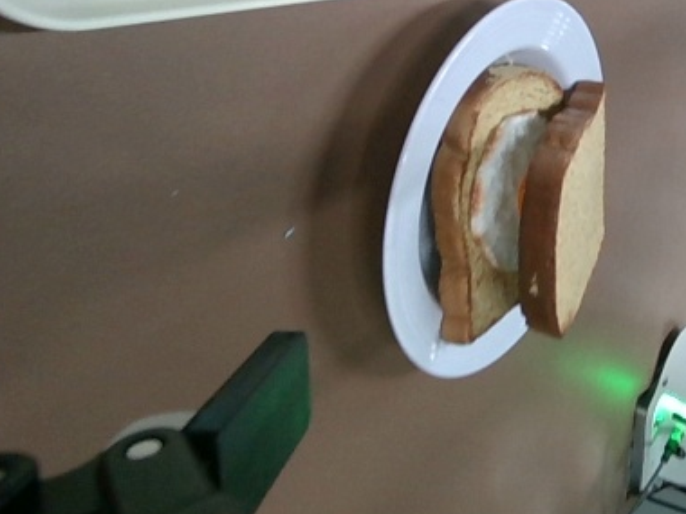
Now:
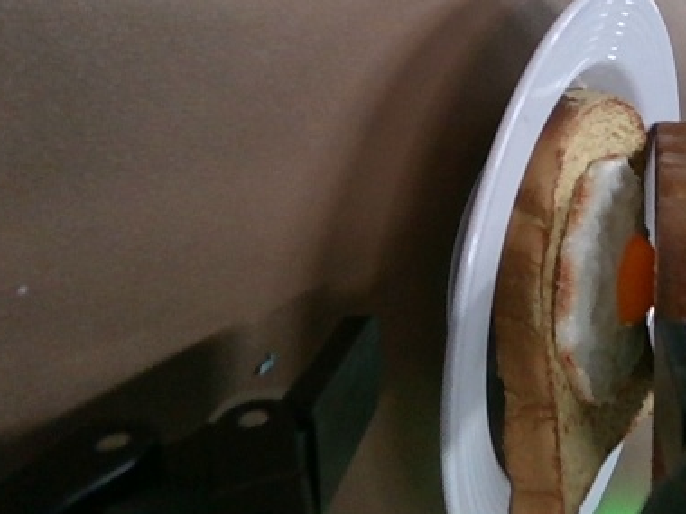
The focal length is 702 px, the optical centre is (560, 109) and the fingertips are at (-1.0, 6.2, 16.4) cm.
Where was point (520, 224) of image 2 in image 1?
[449, 157]
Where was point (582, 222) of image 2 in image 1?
[490, 157]
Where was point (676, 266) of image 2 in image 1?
[538, 193]
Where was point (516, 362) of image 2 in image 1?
[446, 241]
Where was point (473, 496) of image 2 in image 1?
[409, 313]
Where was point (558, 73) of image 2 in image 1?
[473, 63]
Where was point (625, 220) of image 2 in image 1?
[527, 156]
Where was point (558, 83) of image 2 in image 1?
[474, 69]
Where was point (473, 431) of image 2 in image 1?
[409, 276]
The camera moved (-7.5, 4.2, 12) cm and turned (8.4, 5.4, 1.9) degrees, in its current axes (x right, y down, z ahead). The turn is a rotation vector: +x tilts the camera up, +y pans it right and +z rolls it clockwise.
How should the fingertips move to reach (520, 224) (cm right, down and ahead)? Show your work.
In image 1: (449, 157)
Lens distortion: small
Corrected for the turn = (449, 157) rotated by (-8.4, -5.4, -1.9) degrees = (380, 269)
Parallax in x = 380 - 520 = -140 px
Pixels from centre = 380 - 560 = -180 px
Depth = (focal length * move right - pixels from centre * move ahead) / parallax = (702 * (-7.5) - (-180) * 12) / (-140) = (-5265 - (-2160)) / (-140) = -3105 / (-140) = 22.2 cm
Right of the camera = (x - centre x) * depth / focal length = (520 - 560) * 22.2 / 702 = -1.3 cm
Down from the camera = (y - centre y) * depth / focal length = (224 - 109) * 22.2 / 702 = 3.6 cm
Offset = (right, down, depth) - fingertips = (-1.3, 3.6, 22.2) - (-1.0, 6.2, 16.4) = (-0.3, -2.6, 5.8) cm
Would closing now pinch that exact spot? no
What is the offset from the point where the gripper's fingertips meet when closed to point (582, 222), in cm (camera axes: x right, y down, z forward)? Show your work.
In image 1: (490, 157)
Lens distortion: small
Corrected for the turn = (490, 157) rotated by (-8.4, -5.4, -1.9) degrees = (423, 267)
Parallax in x = 423 - 582 = -159 px
Pixels from centre = 423 - 560 = -137 px
Depth = (focal length * move right - pixels from centre * move ahead) / parallax = (702 * (-7.5) - (-137) * 12) / (-159) = (-5265 - (-1644)) / (-159) = -3621 / (-159) = 22.8 cm
Right of the camera = (x - centre x) * depth / focal length = (582 - 560) * 22.8 / 702 = 0.7 cm
Down from the camera = (y - centre y) * depth / focal length = (222 - 109) * 22.8 / 702 = 3.7 cm
Offset = (right, down, depth) - fingertips = (0.7, 3.7, 22.8) - (-1.0, 6.2, 16.4) = (1.7, -2.5, 6.4) cm
Would closing now pinch that exact spot? no
